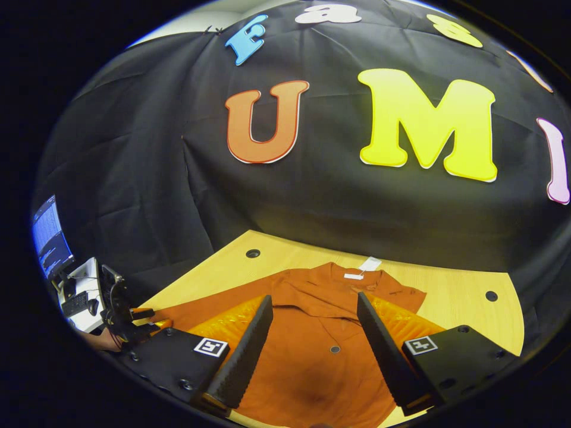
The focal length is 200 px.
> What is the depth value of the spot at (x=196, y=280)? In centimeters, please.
Estimated at 55 cm.
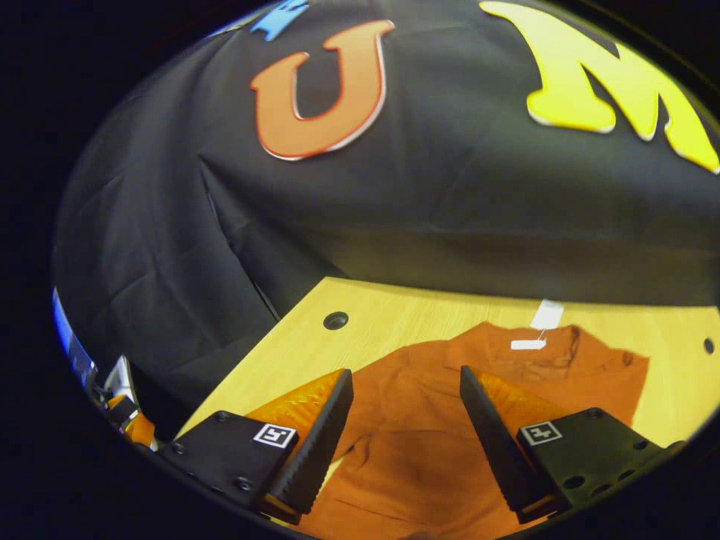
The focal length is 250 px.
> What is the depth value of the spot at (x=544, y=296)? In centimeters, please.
Estimated at 36 cm.
